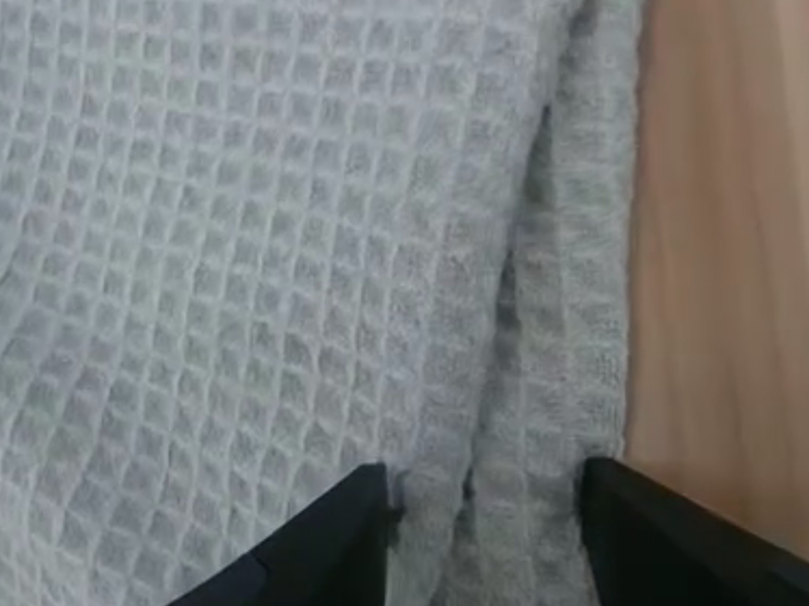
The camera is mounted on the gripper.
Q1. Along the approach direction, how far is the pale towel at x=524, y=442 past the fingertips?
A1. 0.5 cm

